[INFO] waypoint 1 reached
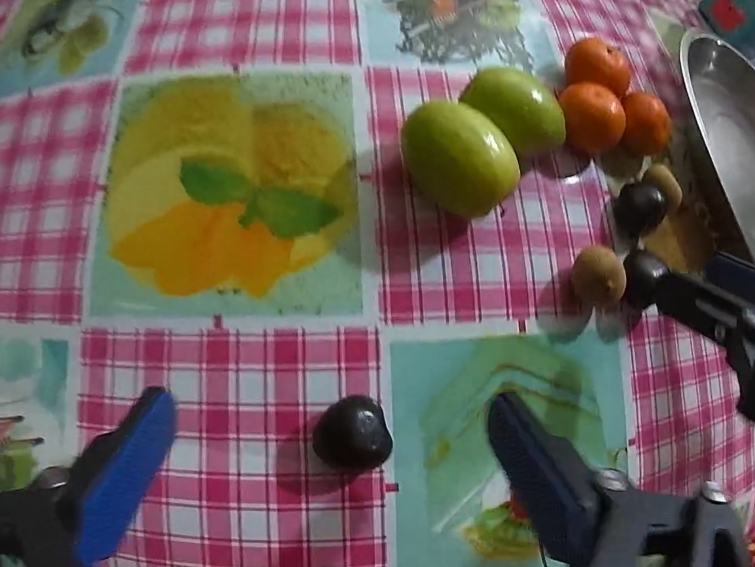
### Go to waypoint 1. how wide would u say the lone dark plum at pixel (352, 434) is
1.1 in

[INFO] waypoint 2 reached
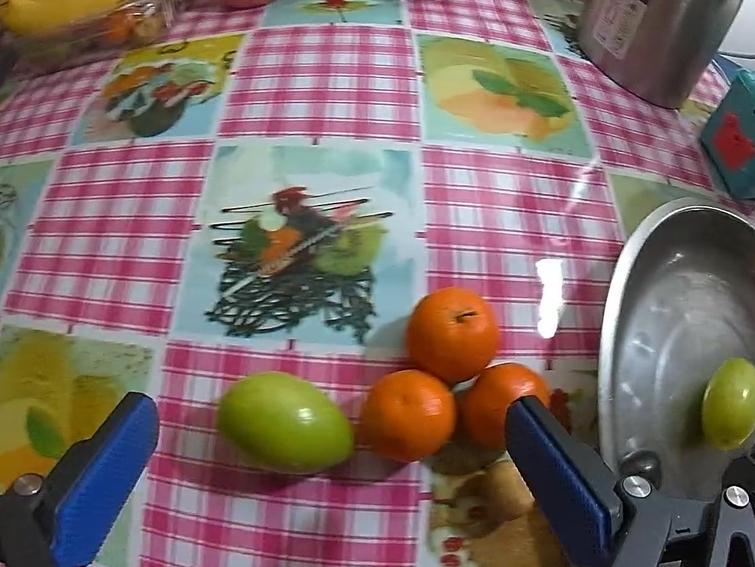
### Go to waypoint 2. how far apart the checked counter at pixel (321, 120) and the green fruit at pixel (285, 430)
About 7.1 in apart.

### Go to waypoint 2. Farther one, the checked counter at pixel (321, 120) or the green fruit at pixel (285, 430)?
Looks like the checked counter.

